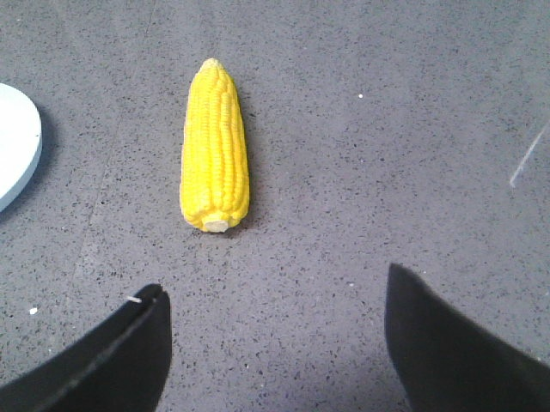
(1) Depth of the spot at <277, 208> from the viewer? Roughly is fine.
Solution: It's about 34 cm away.
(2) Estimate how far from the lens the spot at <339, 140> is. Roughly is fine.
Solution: About 38 cm from the camera.
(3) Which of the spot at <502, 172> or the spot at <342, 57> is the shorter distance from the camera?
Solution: The spot at <502, 172>, it seems.
